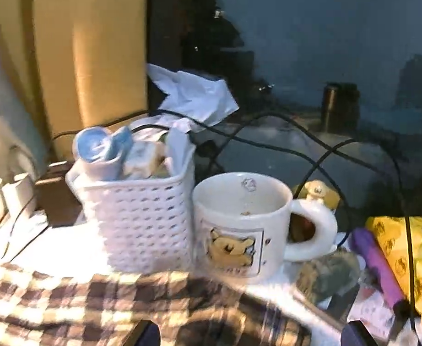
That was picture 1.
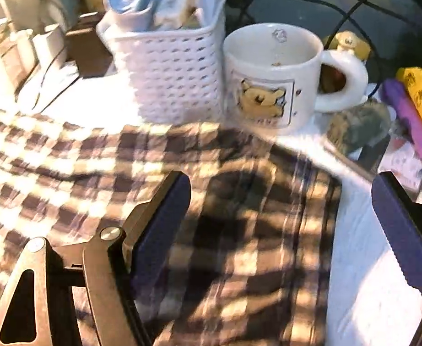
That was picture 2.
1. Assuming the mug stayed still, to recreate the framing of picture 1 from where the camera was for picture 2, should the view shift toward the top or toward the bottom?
toward the top
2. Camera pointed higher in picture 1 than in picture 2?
yes
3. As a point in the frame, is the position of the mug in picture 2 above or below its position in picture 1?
above
